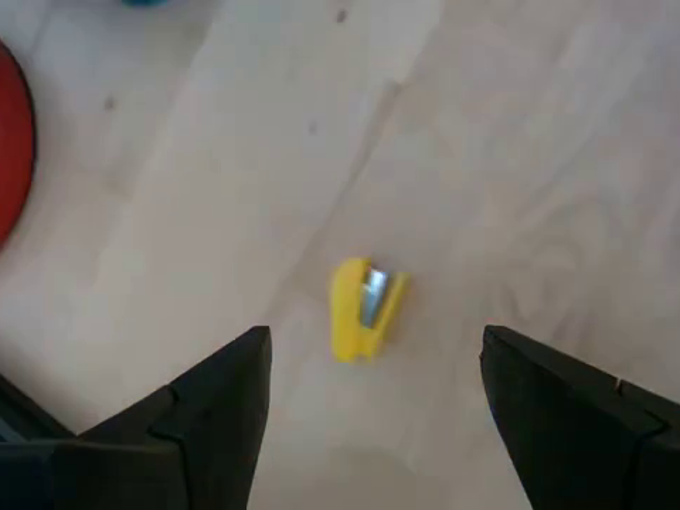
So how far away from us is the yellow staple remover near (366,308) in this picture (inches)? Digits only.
6.5
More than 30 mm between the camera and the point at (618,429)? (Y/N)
Y.
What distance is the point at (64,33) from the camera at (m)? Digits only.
0.221
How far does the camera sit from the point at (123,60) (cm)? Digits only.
21.2
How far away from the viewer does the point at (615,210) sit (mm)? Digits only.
159
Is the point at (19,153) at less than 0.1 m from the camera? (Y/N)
N.
